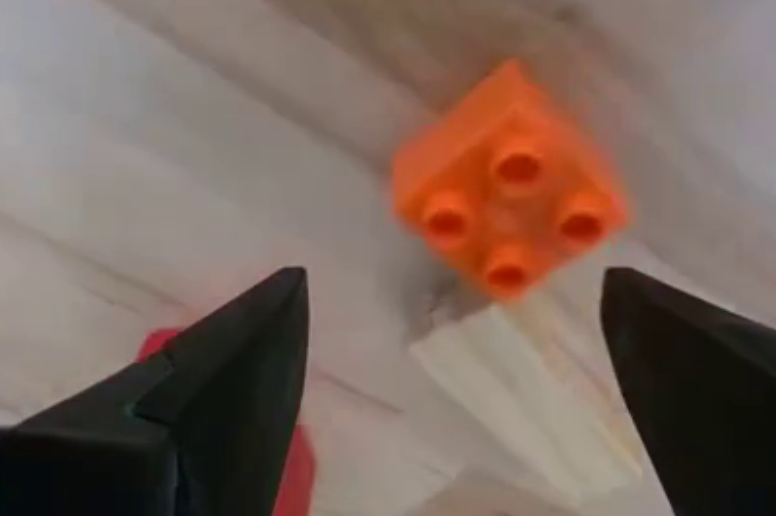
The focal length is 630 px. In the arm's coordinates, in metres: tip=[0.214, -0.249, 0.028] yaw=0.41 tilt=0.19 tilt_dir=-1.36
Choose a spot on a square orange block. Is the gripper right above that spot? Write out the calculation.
Square orange block: at (507, 200)
Spot straight below the gripper: (466, 269)
Gap right in the picture ≈ 0.006 m
Gap up in the picture ≈ 0.015 m
Picture right, in the arm's axes = (cos(yaw), sin(yaw)) = (cos(0.41), sin(0.41)) = (0.917, 0.399)
Picture up, in the arm's axes = (-sin(yaw), cos(yaw)) = (-0.399, 0.917)
Move = gap right × picture right + gap up × picture up = 0.006 × (0.917, 0.399) + 0.015 × (-0.399, 0.917) = (0.000, 0.016) m
Goal = tip + move = (0.214, -0.249) + (0.000, 0.016) = (0.214, -0.233) m
Distance to move = √(0.000² + 0.016²) = 0.016 m
Lined up (within 0.02 m)? 0.016 < 0.02, so yes
